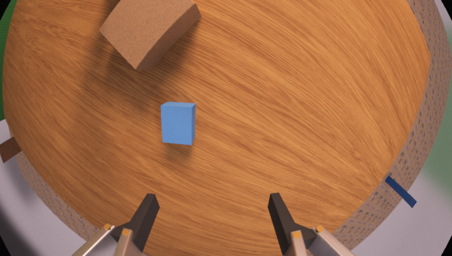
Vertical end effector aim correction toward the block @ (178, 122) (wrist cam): up
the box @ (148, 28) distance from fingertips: 0.174 metres
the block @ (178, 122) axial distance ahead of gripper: 0.092 metres
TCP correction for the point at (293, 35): 0.101 metres to the right / 0.146 metres up
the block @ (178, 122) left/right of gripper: left
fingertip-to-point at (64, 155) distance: 0.407 metres
